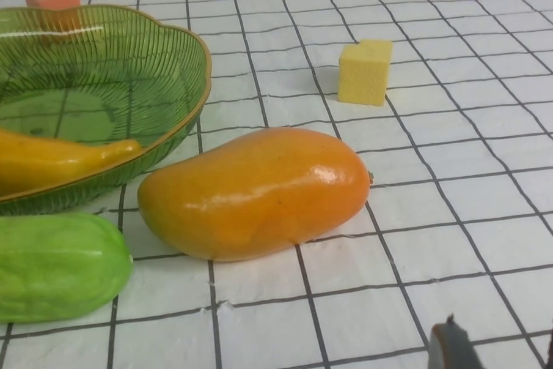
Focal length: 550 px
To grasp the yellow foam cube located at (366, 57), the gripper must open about 4 cm.
